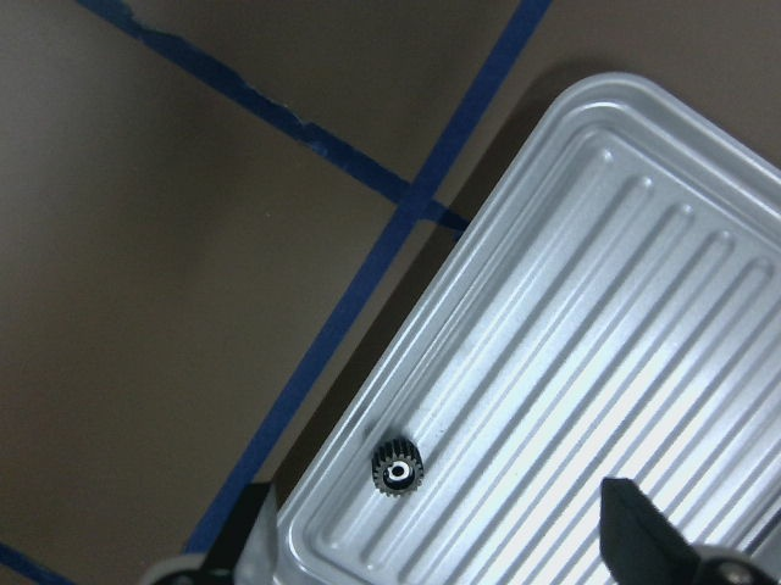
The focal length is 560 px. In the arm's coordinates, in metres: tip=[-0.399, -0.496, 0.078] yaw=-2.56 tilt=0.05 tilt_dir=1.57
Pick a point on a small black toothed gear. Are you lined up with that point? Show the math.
Small black toothed gear: at (397, 462)
Spot straight below the gripper: (427, 403)
Gap right in the image ~ -0.013 m
Gap up in the image ~ -0.022 m
Image right, in the arm's axes = (cos(yaw), sin(yaw)) = (cos(-2.56), sin(-2.56)) = (-0.836, -0.549)
Image up, in the arm's axes = (-sin(yaw), cos(yaw)) = (0.549, -0.836)
Move = gap right * image right + gap up * image up = -0.013 * (-0.836, -0.549) + (-0.022) * (0.549, -0.836) = (-0.001, 0.026) m
New position = tip + move = (-0.399, -0.496) + (-0.001, 0.026) = (-0.400, -0.470) m
Length of the move = sqrt((-0.001)**2 + 0.026**2) = 0.026 m
Lined up (within 0.02 m)? 0.026 >= 0.02, so no
